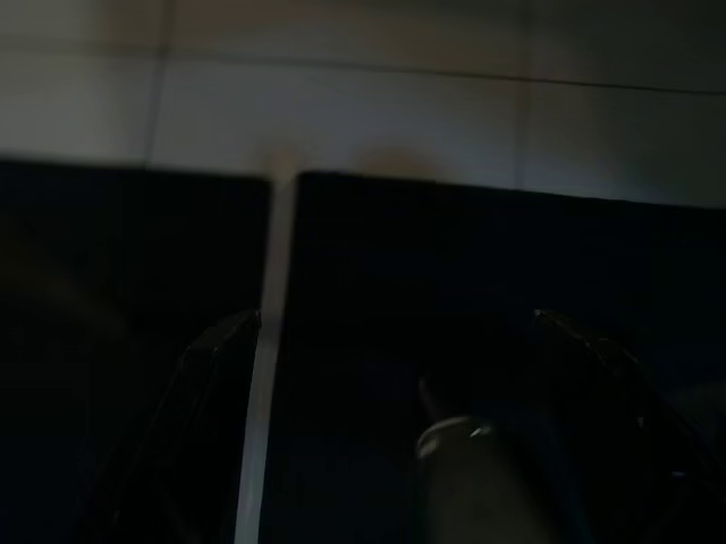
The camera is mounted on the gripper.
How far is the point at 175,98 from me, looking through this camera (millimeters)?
633
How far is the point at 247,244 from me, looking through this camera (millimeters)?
601
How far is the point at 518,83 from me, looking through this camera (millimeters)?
645
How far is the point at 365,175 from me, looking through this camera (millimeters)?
616
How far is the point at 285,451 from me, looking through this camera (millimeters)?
569
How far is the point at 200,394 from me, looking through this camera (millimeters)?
73
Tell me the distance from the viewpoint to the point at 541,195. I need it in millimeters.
618
